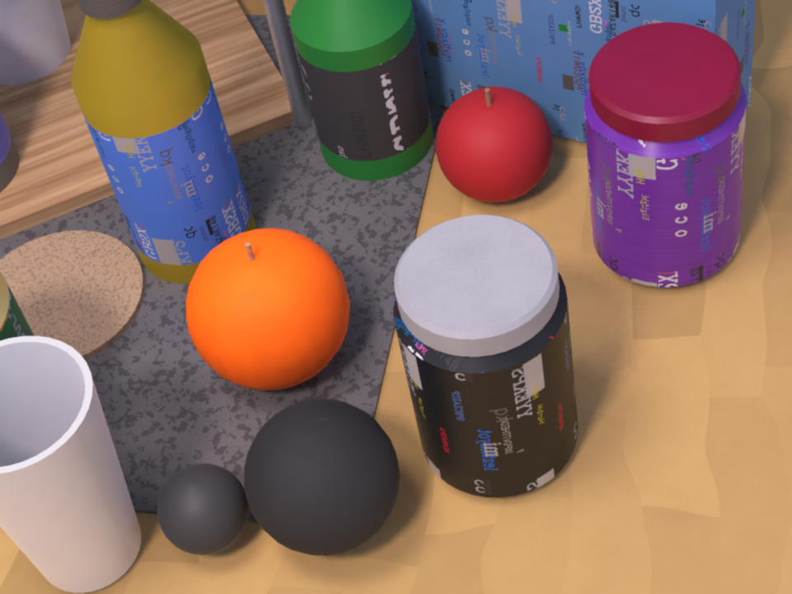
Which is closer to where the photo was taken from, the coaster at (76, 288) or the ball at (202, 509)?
ball
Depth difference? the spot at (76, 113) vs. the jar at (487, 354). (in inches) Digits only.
10.6
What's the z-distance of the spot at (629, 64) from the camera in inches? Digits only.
26.7
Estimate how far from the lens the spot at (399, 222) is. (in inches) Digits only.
31.0
